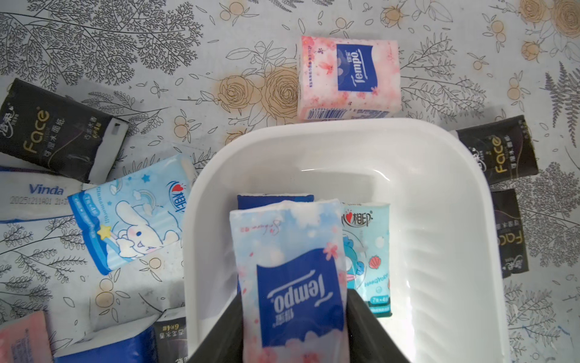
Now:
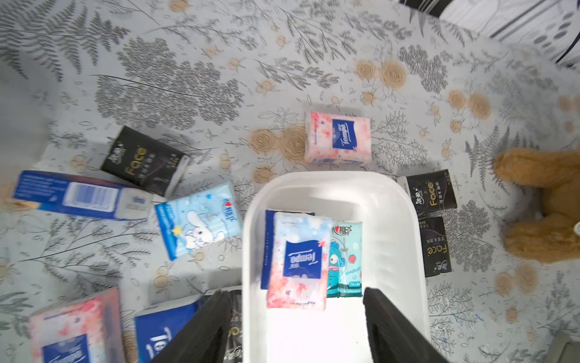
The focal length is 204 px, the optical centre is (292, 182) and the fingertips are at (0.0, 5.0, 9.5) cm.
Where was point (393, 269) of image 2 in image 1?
[440, 274]
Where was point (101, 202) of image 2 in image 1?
out of view
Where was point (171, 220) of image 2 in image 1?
[94, 217]
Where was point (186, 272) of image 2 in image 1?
[138, 285]
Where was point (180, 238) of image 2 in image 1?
[111, 243]
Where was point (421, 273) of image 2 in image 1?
[496, 284]
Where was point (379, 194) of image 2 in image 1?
[417, 158]
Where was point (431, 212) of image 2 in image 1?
[496, 183]
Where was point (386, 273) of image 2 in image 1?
[426, 278]
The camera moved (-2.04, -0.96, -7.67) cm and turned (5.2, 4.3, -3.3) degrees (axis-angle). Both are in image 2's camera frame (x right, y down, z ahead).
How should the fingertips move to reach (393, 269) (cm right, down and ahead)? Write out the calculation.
Same point in image 1: (440, 274)
Lens distortion: small
Corrected for the turn = (440, 274) rotated by (-5.2, -4.3, 3.3) degrees = (418, 300)
Shift in y = 300 - 269 = 31 px
Pixels from centre = 300 - 182 = 118 px
Depth = (focal length · move down - pixels from centre · move ahead) / shift = (204 · (-0.96) - 118 · (-7.67)) / 31 = (-195.84 - (-905.06)) / 31 = 709.22 / 31 = 22.9 cm
Right of the camera ≈ 11.3 cm
Down from the camera ≈ 9.2 cm
From the fingertips = (right, down, depth) - fingertips = (11.3, 9.2, 22.9) - (0.0, 5.0, 9.5) = (11.3, 4.2, 13.4) cm
Between the fingers? no
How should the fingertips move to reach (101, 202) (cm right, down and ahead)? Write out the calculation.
Same point in image 1: out of view, so can't triangulate
Depth ≈ 16.6 cm
Right of the camera = (x - centre x) · depth / focal length = (101 - 292) · 16.6 / 204 = -15.5 cm
Down from the camera = (y - centre y) · depth / focal length = (202 - 182) · 16.6 / 204 = 1.6 cm
From the fingertips = (right, down, depth) - fingertips = (-15.5, 1.6, 16.6) - (0.0, 5.0, 9.5) = (-15.5, -3.4, 7.1) cm
Between the fingers? no
